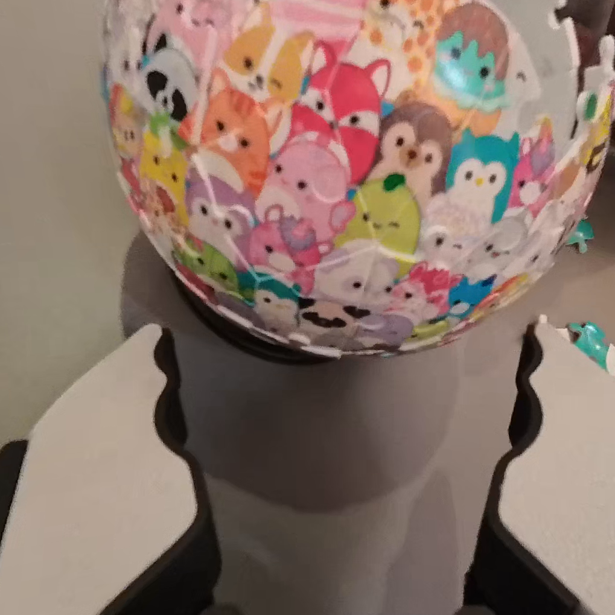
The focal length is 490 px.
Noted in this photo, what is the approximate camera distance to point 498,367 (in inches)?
8.33

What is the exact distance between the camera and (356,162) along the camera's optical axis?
3.33 inches

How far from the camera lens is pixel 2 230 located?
169mm

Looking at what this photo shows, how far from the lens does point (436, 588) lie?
15.7cm

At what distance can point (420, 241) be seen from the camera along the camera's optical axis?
0.091m

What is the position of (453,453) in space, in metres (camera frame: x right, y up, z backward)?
(0.060, -0.059, -0.184)

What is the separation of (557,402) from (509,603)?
39 millimetres

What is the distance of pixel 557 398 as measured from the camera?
89mm

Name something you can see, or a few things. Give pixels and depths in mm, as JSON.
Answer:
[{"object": "puzzle ball", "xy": [358, 103], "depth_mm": 82}]

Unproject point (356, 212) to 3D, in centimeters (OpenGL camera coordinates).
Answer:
(1.0, 1.6, -8.8)

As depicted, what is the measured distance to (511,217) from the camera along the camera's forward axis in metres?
0.093

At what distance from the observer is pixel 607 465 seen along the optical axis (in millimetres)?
73
